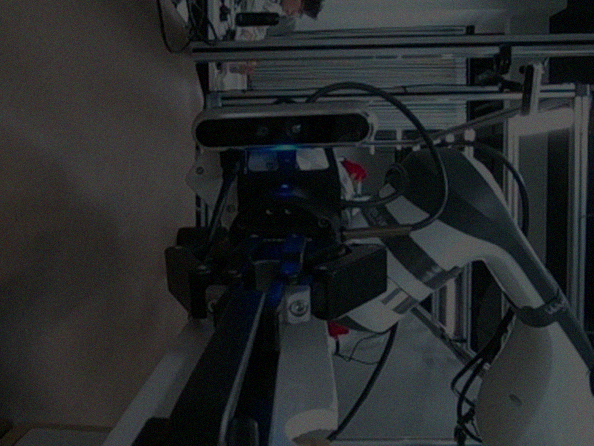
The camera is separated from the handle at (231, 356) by 171mm.
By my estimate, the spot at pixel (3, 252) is 420mm from the camera.
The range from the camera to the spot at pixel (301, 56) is 1397mm.
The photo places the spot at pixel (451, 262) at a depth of 541mm.
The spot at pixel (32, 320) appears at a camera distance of 469mm.
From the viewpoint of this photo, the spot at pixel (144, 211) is 873mm away.
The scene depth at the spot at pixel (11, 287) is 432mm.
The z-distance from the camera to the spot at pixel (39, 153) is 484mm.
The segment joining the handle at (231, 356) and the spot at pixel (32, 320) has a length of 356mm.
